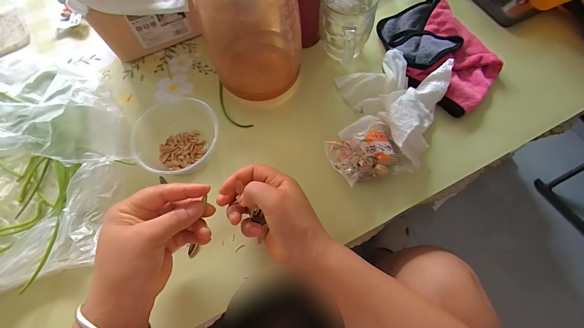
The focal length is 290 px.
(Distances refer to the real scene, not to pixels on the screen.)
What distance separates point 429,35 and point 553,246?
0.951 meters

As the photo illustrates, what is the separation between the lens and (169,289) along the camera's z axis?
1.066 feet

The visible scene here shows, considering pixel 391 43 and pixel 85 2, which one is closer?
pixel 85 2

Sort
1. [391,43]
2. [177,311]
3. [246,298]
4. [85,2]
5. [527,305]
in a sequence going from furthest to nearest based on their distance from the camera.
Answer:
1. [527,305]
2. [246,298]
3. [391,43]
4. [85,2]
5. [177,311]

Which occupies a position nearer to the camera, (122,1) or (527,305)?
(122,1)

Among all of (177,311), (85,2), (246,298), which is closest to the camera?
(177,311)

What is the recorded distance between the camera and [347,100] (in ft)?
1.371

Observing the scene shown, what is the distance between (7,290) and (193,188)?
0.248 m

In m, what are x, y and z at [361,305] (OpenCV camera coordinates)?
(0.062, 0.126, 0.255)

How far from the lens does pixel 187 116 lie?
41.3 cm

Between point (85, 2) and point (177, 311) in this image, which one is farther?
point (85, 2)

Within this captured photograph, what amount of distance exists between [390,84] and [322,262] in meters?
0.259

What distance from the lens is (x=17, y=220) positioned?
36.8 centimetres

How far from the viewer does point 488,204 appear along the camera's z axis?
115.8cm

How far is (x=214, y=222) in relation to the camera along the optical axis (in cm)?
35.9

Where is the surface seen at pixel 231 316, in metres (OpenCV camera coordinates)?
(-0.112, 0.281, 0.525)

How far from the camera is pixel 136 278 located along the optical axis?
243 mm

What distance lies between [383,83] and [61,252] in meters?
0.449

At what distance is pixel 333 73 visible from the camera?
17.57 inches

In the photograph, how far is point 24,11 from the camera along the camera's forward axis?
530 millimetres

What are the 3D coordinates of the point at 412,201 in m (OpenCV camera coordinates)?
(0.146, 0.046, 0.348)

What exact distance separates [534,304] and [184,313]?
113.2cm

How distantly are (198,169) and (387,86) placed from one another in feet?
0.914
